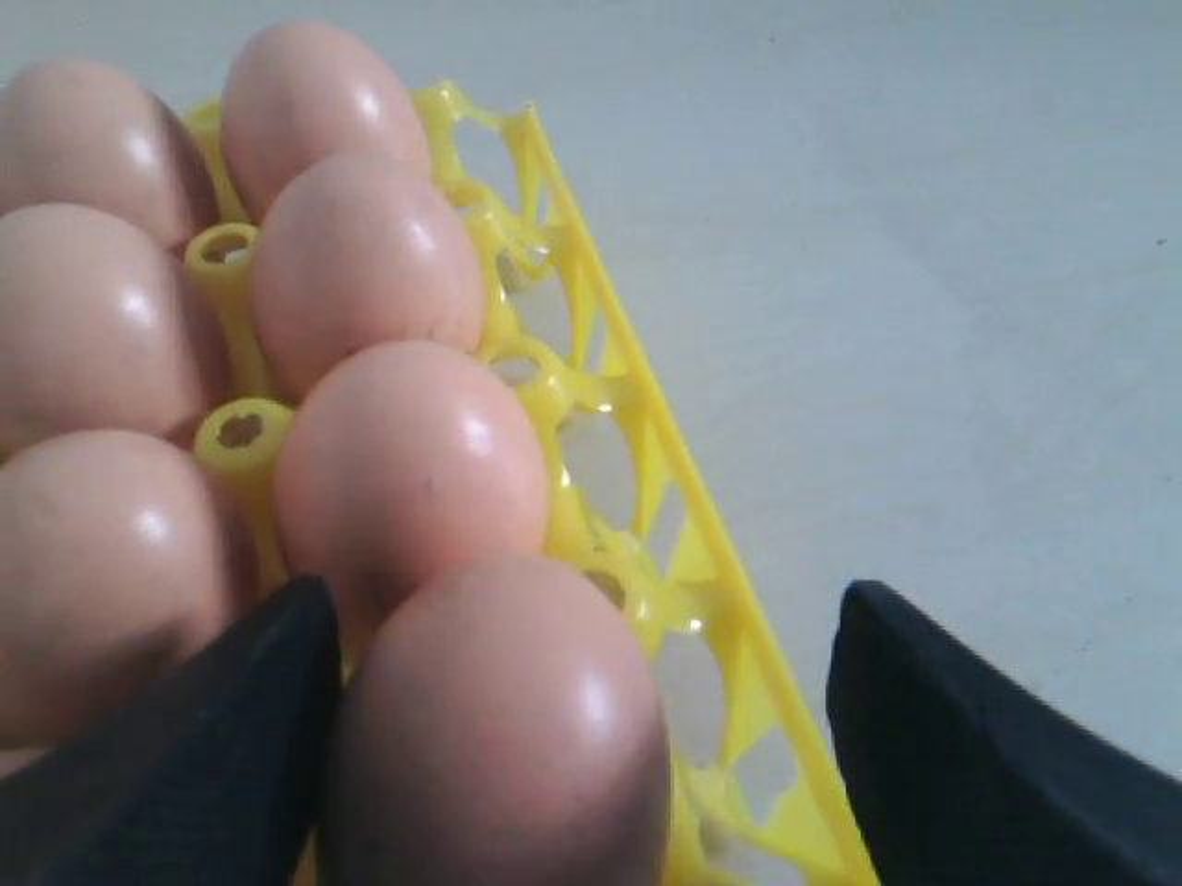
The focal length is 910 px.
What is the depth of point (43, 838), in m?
0.064
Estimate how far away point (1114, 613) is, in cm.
18.2
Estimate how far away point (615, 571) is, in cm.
13.4
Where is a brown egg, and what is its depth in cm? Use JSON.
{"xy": [309, 93], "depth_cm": 17.2}
